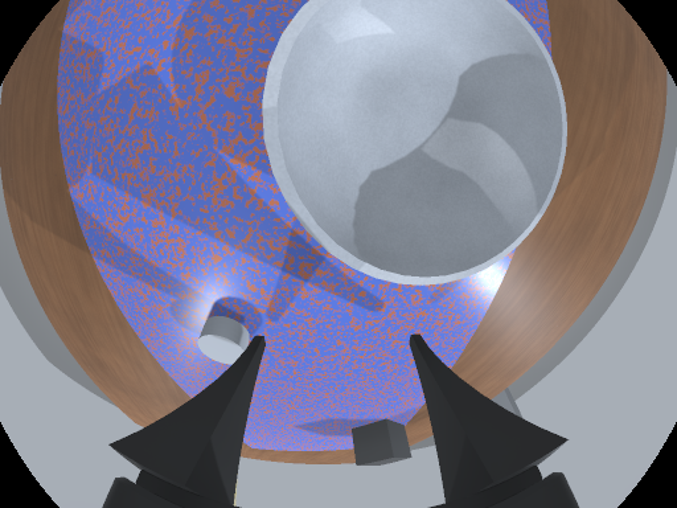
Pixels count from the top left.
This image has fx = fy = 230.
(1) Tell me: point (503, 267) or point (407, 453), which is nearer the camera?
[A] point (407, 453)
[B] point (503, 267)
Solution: B
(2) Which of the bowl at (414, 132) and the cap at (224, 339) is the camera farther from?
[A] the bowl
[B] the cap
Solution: B
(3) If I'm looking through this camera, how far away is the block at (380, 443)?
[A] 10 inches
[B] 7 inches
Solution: B
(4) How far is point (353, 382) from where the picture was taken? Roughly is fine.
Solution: 6 inches
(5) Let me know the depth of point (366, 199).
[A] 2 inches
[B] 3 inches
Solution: B
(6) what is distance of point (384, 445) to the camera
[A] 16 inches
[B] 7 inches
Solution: B
